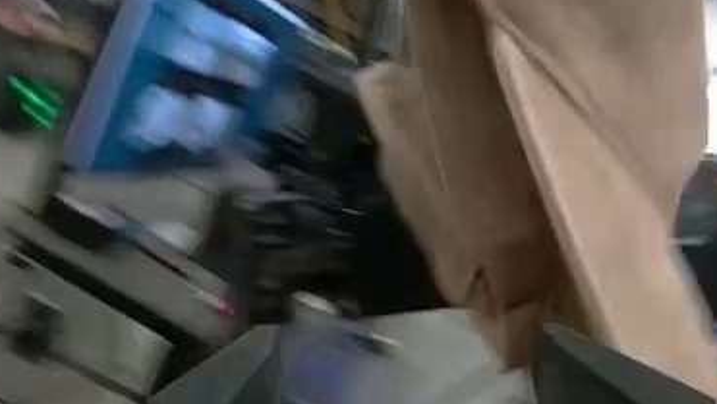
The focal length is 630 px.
<question>depth from camera for pixel x=93, y=246
Give it in inches.</question>
<answer>42.6</answer>
<question>Next: pixel x=661, y=169 or pixel x=161, y=312, which is closer to the camera?</question>
<answer>pixel x=661, y=169</answer>
<question>nearer the camera? pixel x=37, y=246 or pixel x=269, y=101</question>
<answer>pixel x=37, y=246</answer>
<question>What distance is pixel x=352, y=174 from the camera at, in inches?</question>
<answer>12.4</answer>
<question>Let me know the depth of pixel x=153, y=248. Give it in inches.</question>
<answer>46.4</answer>
